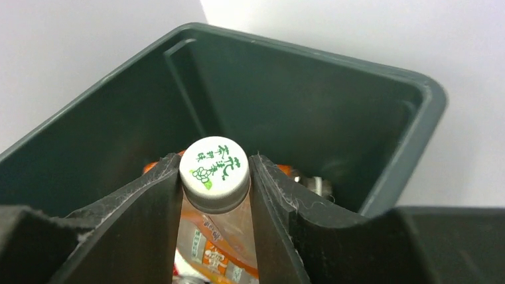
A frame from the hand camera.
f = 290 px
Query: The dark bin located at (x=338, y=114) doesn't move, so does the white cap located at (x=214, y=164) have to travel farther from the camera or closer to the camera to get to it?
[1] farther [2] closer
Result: [1] farther
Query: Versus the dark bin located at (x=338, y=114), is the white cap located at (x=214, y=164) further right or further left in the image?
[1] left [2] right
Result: [1] left
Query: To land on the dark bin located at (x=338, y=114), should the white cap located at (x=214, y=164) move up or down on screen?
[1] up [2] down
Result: [1] up
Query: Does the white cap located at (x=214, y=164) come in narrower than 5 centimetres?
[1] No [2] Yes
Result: [2] Yes
